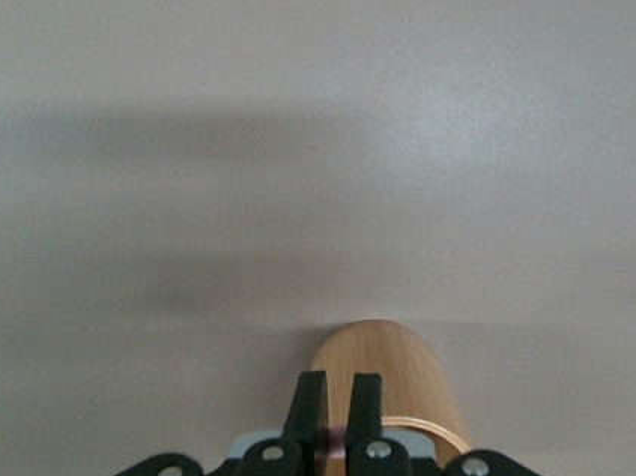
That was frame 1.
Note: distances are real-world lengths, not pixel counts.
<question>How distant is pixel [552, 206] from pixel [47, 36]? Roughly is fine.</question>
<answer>12 inches</answer>
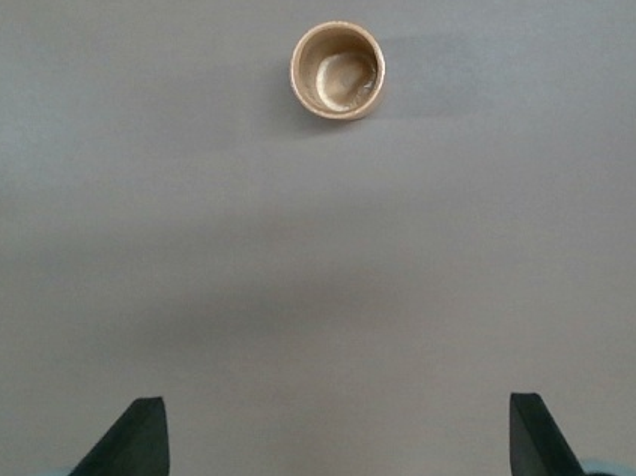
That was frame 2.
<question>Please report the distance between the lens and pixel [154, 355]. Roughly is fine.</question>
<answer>27 inches</answer>
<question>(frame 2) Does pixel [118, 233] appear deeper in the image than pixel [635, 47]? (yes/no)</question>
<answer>yes</answer>
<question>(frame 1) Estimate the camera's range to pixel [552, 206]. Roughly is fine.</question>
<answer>13 inches</answer>
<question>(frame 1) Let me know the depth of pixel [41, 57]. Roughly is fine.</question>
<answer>13 inches</answer>
